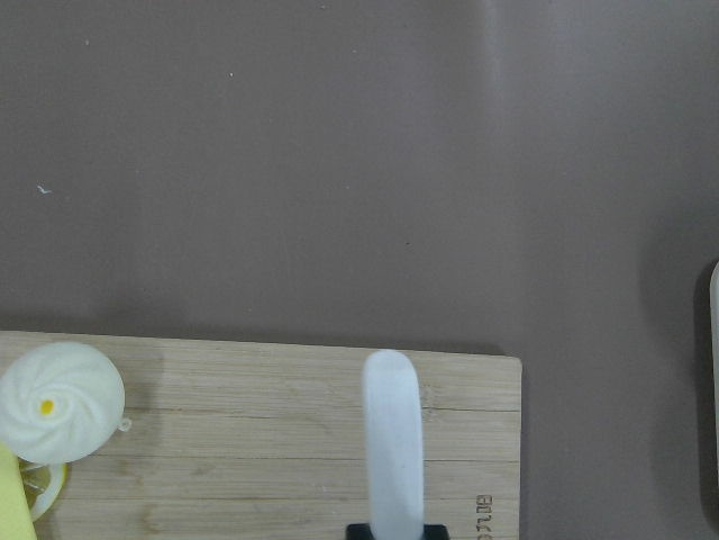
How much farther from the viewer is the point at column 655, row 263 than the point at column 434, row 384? 5.7 centimeters
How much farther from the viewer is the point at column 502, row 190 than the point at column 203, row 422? 6.9 centimeters
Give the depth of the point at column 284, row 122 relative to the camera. 33.5 centimeters
